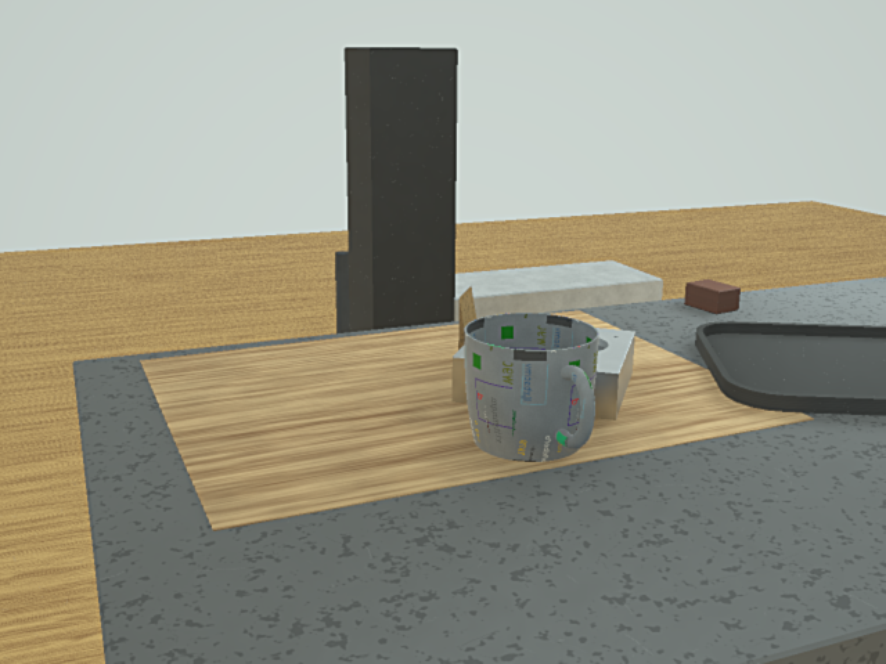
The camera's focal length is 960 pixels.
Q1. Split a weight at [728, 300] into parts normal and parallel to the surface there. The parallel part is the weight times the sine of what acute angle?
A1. 90 degrees

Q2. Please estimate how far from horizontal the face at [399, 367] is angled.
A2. 0 degrees

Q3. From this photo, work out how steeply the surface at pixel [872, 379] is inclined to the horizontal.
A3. 0 degrees

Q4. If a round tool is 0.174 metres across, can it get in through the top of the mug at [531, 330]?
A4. no

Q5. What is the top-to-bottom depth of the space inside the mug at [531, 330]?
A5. 0.084 metres

